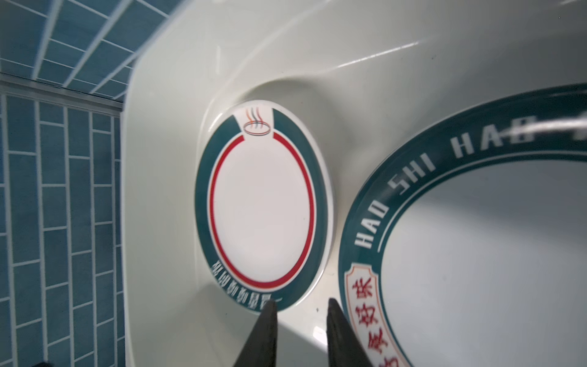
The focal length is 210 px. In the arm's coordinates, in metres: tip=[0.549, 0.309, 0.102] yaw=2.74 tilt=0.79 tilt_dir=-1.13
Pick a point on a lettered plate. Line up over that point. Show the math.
Lettered plate: at (476, 254)
Going straight down, the gripper lands at: (350, 268)
Gap right in the picture ≈ 0.069 m
Gap up in the picture ≈ 0.017 m
Picture right, in the arm's axes = (cos(yaw), sin(yaw)) = (cos(2.74), sin(2.74)) = (-0.920, 0.391)
Picture up, in the arm's axes = (-sin(yaw), cos(yaw)) = (-0.391, -0.920)
Move = gap right × picture right + gap up × picture up = 0.069 × (-0.920, 0.391) + 0.017 × (-0.391, -0.920) = (-0.070, 0.011) m
Target = tip + move = (0.549, 0.309) + (-0.070, 0.011) = (0.479, 0.320) m
Length of the move = √((-0.070)² + 0.011²) = 0.071 m
Lined up already (within 0.02 m)? 0.071 ≥ 0.02, so no
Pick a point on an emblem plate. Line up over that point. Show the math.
Emblem plate: at (262, 209)
Going straight down, the gripper lands at: (350, 268)
Gap right in the picture ≈ -0.087 m
Gap up in the picture ≈ 0.035 m
Picture right, in the arm's axes = (cos(yaw), sin(yaw)) = (cos(2.74), sin(2.74)) = (-0.920, 0.391)
Picture up, in the arm's axes = (-sin(yaw), cos(yaw)) = (-0.391, -0.920)
Move = gap right × picture right + gap up × picture up = -0.087 × (-0.920, 0.391) + 0.035 × (-0.391, -0.920) = (0.066, -0.066) m
Target = tip + move = (0.549, 0.309) + (0.066, -0.066) = (0.615, 0.243) m
Length of the move = √(0.066² + (-0.066)²) = 0.093 m
Lined up already (within 0.02 m)? 0.093 ≥ 0.02, so no
